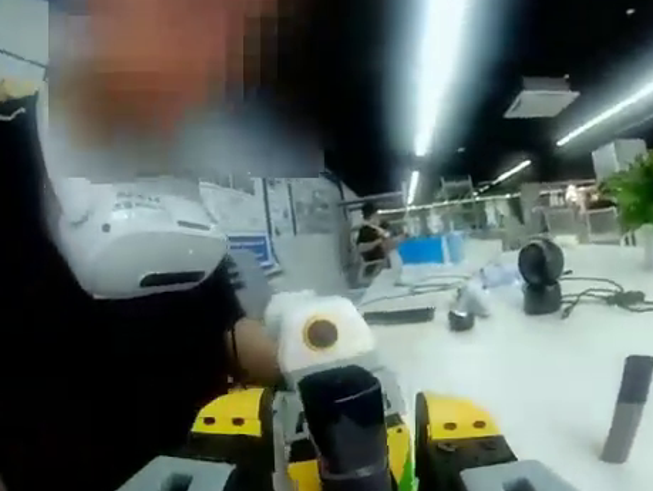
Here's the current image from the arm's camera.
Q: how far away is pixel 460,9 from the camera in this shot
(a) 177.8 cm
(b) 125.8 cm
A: a
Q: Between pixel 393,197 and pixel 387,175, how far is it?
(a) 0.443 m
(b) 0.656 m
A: a
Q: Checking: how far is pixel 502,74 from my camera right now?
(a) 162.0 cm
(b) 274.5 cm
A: b
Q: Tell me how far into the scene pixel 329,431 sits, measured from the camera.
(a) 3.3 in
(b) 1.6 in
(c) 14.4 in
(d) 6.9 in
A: a
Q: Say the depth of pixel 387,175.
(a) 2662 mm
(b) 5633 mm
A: b
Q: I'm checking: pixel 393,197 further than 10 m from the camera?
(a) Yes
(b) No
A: b
